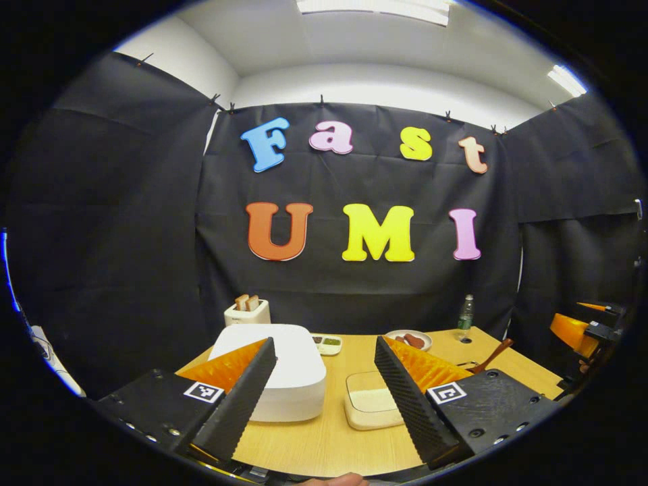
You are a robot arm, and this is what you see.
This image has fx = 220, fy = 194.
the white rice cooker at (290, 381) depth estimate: 277 mm
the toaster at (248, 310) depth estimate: 684 mm
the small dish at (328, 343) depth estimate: 703 mm
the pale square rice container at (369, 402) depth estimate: 364 mm
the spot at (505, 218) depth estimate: 764 mm
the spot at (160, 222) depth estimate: 706 mm
